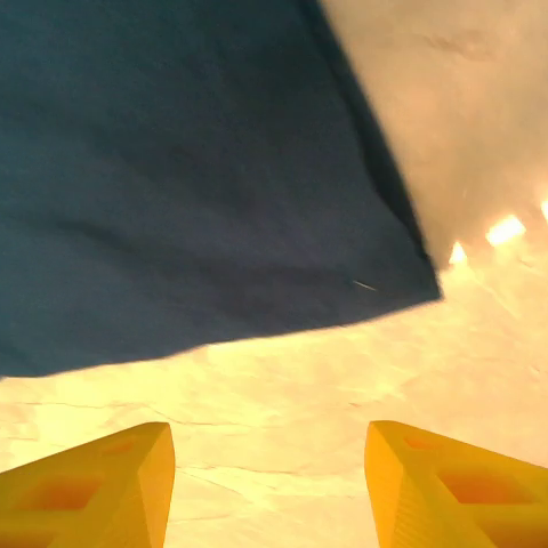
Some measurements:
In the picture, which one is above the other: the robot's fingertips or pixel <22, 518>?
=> The robot's fingertips.
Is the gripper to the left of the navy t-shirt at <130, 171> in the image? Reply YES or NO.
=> NO.
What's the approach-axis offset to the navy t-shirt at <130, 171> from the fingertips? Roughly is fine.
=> 5cm.
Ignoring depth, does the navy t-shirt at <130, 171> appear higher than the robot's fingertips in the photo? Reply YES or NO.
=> YES.
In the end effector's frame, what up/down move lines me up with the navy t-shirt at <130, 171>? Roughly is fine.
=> Up by 4cm.
